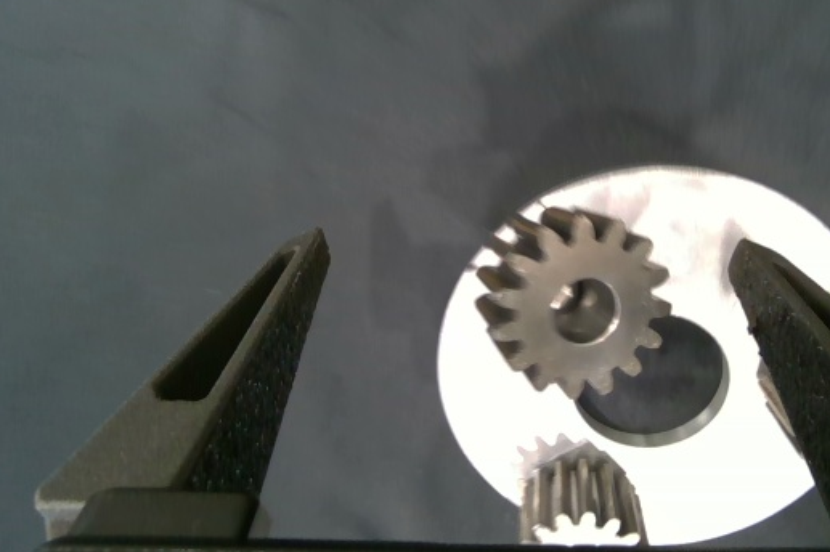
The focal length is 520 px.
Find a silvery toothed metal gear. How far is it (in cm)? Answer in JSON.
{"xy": [570, 307], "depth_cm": 12.7}
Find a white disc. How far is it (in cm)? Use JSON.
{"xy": [720, 478], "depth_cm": 17.4}
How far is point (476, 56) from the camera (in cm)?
15.0
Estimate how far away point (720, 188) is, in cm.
14.4
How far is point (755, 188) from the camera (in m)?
0.144
